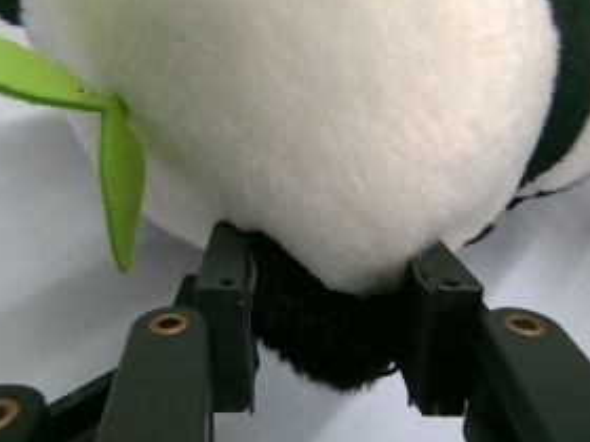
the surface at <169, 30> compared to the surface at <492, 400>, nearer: The surface at <492, 400>
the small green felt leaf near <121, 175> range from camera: 9.0 centimeters
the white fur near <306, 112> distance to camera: 9.4 centimeters
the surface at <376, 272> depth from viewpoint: 8.6 centimeters
